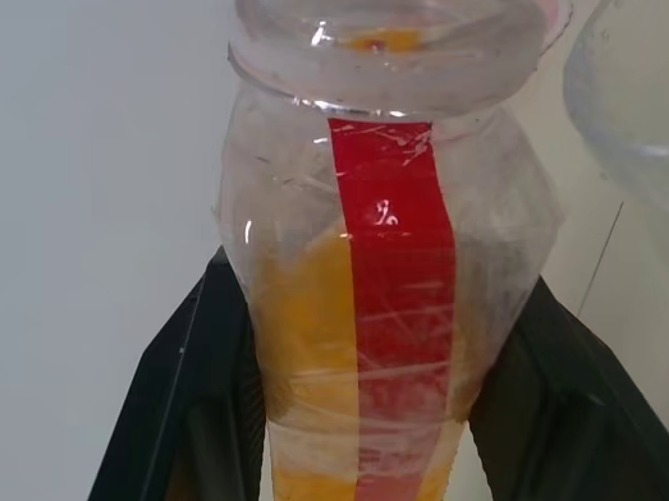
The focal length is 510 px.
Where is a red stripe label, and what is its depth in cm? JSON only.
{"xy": [398, 225], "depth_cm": 5.7}
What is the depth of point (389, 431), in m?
0.07
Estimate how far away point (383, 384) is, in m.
0.07
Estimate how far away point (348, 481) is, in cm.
7.8
